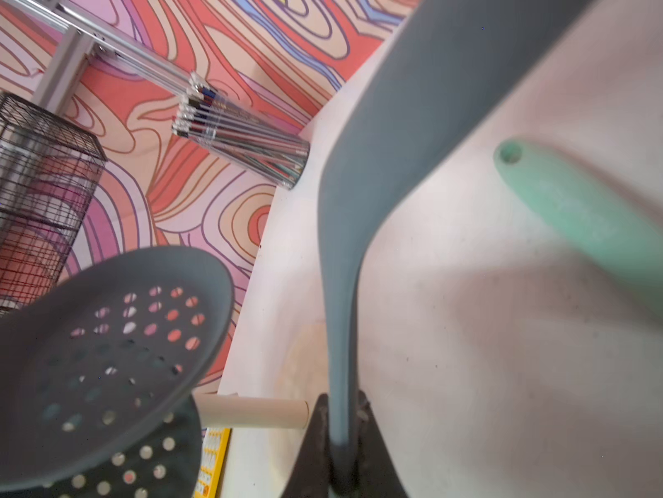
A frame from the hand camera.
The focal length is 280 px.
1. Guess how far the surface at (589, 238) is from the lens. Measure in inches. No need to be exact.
About 4 in from the camera.
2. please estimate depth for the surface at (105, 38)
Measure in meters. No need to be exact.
Roughly 0.48 m.
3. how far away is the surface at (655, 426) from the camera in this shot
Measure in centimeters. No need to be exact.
I'd estimate 8 cm.
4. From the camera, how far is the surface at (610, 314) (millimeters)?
Close to 95 mm.
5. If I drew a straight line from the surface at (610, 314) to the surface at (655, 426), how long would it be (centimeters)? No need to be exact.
They're about 3 cm apart.
